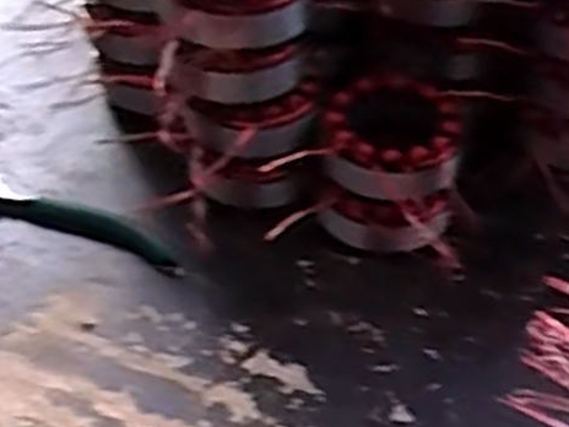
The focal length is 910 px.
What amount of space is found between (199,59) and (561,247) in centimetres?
24.9

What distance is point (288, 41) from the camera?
525mm

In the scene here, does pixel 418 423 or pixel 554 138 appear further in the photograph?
pixel 554 138

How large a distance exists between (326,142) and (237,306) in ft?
0.356

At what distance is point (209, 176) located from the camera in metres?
0.560

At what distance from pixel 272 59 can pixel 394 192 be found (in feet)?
0.337

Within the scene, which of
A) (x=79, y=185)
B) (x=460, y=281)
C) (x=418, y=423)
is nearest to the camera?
(x=418, y=423)

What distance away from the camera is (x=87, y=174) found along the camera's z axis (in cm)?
62.4

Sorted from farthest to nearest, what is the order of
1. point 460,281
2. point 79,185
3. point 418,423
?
point 79,185, point 460,281, point 418,423

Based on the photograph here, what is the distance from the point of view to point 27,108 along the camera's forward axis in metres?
0.667

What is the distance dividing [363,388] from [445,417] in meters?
0.048

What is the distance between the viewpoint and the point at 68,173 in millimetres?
624

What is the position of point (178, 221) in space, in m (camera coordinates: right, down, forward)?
(-0.063, 0.005, 0.570)

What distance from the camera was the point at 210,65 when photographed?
519mm

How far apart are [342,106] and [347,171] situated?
0.058m

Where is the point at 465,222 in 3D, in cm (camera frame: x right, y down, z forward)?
(11.3, 0.6, 56.2)

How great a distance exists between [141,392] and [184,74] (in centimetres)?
17.3

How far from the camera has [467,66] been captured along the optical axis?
615 millimetres

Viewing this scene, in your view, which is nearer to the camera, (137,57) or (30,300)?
(30,300)

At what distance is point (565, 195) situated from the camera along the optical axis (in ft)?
1.954

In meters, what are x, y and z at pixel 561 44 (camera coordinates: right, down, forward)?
(0.174, -0.107, 0.564)

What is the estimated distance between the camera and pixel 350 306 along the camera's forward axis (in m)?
0.538
